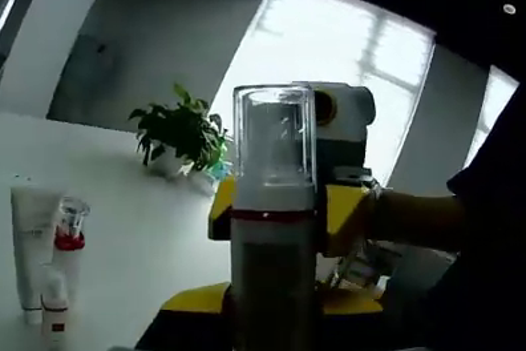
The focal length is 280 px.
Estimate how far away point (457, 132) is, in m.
2.072
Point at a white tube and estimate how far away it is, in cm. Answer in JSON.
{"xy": [35, 204], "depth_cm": 20.0}
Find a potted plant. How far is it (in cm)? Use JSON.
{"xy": [177, 134], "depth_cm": 102.5}
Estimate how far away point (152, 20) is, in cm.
282.8
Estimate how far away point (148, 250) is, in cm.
53.0
